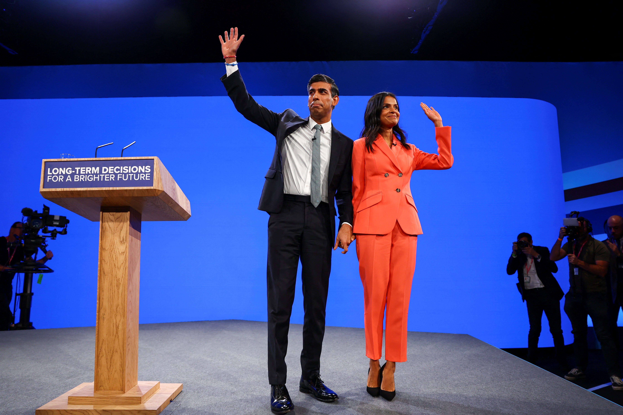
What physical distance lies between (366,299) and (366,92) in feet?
12.1

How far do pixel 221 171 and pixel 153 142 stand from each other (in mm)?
842

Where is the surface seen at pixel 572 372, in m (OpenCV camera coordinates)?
(2.14, 1.36, 3.19)

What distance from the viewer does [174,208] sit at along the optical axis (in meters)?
1.57

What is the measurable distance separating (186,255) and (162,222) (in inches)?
17.9

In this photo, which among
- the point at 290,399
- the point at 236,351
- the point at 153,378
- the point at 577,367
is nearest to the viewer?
the point at 290,399

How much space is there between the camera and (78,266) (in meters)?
4.25

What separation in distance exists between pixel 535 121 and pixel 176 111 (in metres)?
4.04

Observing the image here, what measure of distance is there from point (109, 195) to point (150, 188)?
16 centimetres

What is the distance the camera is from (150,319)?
419 centimetres

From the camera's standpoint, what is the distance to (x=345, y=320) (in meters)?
4.14

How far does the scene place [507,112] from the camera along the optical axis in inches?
170

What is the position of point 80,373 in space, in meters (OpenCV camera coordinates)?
(-1.19, 0.86, 2.00)

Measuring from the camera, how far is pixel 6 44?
179 inches

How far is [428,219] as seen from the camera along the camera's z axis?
4223 millimetres

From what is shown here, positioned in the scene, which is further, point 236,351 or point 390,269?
point 236,351

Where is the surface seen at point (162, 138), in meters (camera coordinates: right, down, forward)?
(-1.69, -0.78, 4.40)

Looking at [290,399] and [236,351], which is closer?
[290,399]

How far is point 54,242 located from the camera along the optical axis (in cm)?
429

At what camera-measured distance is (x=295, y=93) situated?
5.00 m

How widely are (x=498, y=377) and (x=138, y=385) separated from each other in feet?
5.70

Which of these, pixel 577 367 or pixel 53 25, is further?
pixel 53 25

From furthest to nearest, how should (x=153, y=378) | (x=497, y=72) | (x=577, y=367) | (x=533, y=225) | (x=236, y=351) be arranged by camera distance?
(x=497, y=72)
(x=533, y=225)
(x=577, y=367)
(x=236, y=351)
(x=153, y=378)
